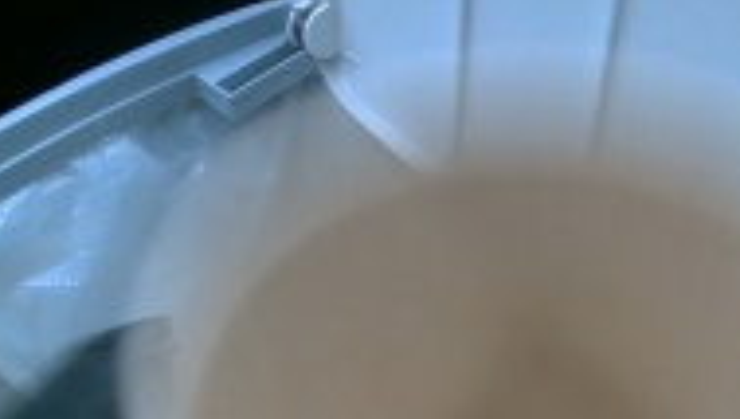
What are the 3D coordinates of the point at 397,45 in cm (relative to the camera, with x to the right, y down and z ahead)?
(0.6, -3.5, 18.6)

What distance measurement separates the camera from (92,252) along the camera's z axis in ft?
0.628

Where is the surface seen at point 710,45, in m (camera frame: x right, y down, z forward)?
(0.052, -0.025, 0.128)

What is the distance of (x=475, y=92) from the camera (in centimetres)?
17.4

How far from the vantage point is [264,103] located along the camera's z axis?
0.680ft

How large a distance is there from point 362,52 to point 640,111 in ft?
0.255

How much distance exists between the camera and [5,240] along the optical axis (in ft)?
0.584

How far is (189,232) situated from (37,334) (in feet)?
0.136

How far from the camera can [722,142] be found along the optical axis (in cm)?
12.2

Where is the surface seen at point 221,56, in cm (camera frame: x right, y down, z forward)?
(-3.3, -3.4, 20.0)

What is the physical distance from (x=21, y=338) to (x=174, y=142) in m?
0.054

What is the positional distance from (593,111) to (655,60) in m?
0.015

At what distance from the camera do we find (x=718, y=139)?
12.1 centimetres

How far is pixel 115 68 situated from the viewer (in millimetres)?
190

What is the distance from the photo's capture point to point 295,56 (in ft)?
0.667

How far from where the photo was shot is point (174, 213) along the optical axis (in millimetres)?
202
